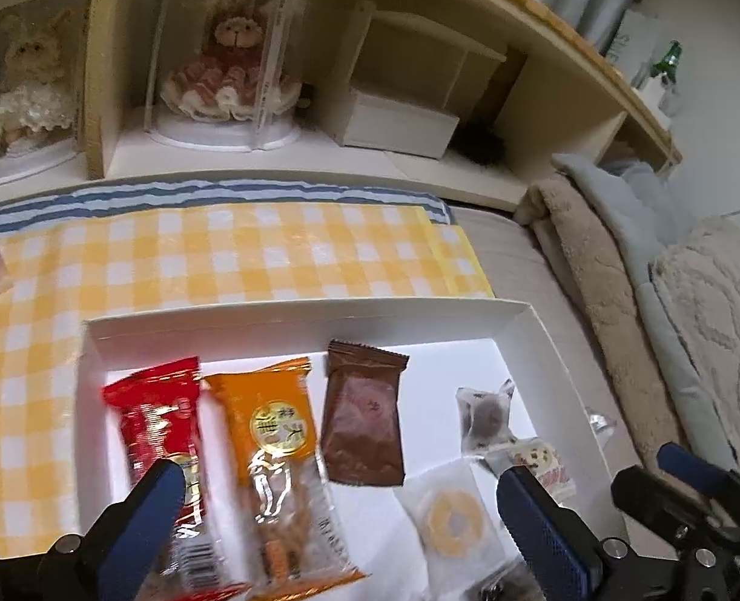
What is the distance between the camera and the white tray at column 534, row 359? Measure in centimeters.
27.3
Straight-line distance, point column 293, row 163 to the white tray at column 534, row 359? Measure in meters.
0.278
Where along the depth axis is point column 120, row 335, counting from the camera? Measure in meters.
0.164
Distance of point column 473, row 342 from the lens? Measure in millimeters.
287
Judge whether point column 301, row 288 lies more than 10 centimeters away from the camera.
yes
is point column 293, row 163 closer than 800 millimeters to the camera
yes
